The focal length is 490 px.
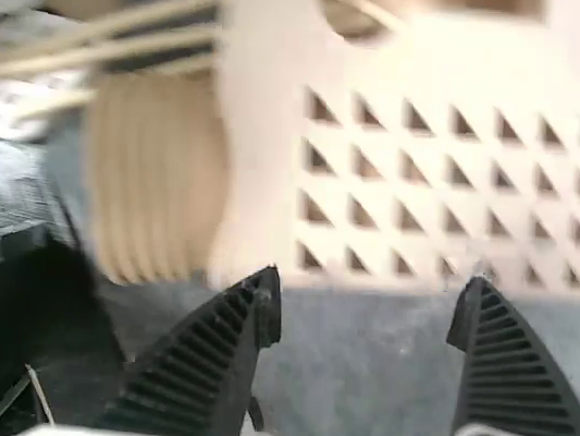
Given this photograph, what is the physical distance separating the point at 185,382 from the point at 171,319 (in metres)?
0.146

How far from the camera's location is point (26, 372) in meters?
0.224

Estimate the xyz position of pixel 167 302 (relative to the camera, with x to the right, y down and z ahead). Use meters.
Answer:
(-0.056, 0.038, 0.229)

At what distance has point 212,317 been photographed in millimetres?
106

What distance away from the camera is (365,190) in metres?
0.175

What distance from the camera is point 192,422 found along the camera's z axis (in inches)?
3.26

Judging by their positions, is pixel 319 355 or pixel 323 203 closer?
pixel 323 203

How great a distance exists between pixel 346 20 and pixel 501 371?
0.165 meters

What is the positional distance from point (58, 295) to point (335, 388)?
133 millimetres

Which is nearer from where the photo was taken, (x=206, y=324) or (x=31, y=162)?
(x=206, y=324)

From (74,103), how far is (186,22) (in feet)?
0.193

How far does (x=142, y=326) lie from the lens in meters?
0.230

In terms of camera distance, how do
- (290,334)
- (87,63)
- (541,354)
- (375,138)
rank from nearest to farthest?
(541,354) → (375,138) → (87,63) → (290,334)

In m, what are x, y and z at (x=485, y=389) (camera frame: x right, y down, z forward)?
(0.035, 0.031, 0.090)

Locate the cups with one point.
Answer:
(151,182)

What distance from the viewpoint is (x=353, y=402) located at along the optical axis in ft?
0.790

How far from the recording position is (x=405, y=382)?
242 mm

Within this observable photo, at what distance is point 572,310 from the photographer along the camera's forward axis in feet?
0.817
